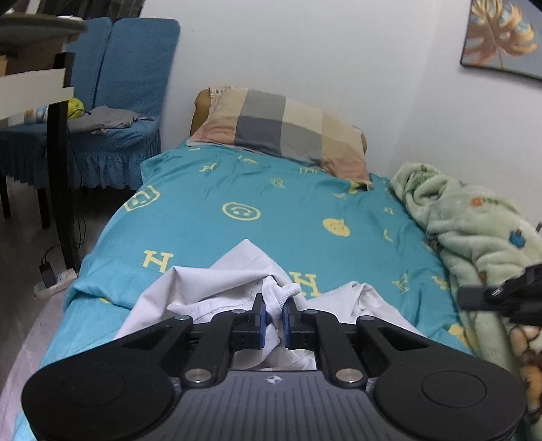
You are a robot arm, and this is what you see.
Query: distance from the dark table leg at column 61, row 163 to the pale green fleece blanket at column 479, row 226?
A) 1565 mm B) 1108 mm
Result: B
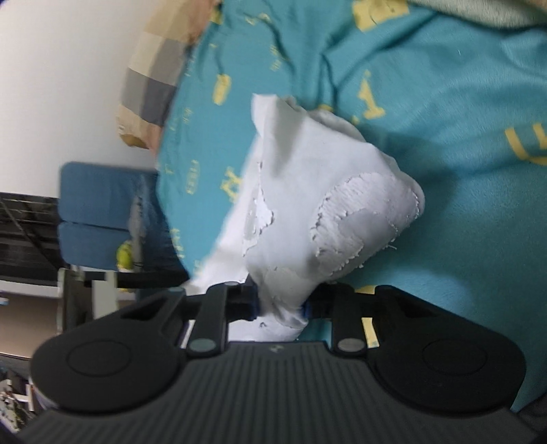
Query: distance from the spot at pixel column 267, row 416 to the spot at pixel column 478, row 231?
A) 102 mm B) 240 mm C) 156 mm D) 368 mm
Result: C
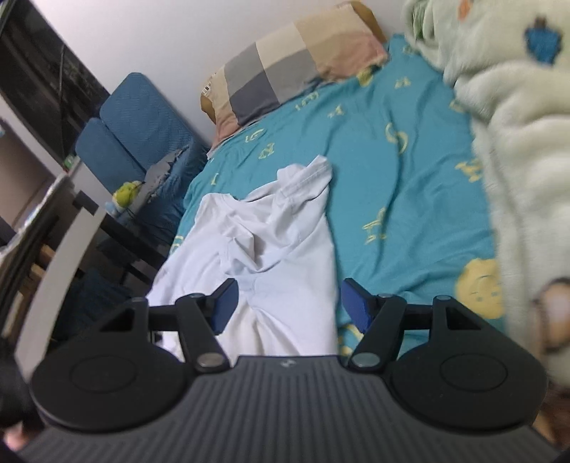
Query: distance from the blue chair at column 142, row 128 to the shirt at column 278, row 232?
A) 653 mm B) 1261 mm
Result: B
